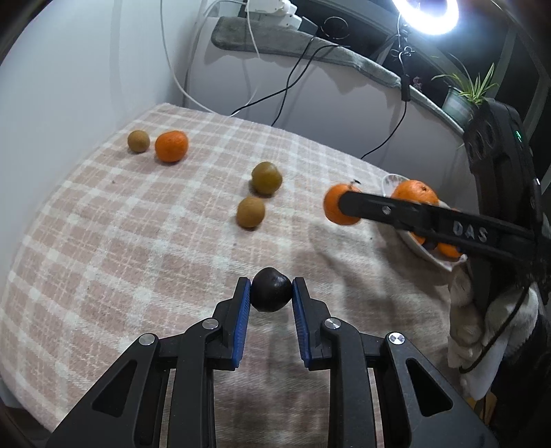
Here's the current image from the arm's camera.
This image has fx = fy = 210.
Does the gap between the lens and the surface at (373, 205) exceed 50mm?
Yes.

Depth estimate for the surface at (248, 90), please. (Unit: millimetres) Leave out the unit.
406

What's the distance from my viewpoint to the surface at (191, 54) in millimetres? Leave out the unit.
330

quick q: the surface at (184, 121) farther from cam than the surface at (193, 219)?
Yes.

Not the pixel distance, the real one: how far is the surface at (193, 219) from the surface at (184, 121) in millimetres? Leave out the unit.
203

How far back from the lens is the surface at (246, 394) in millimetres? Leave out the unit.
97

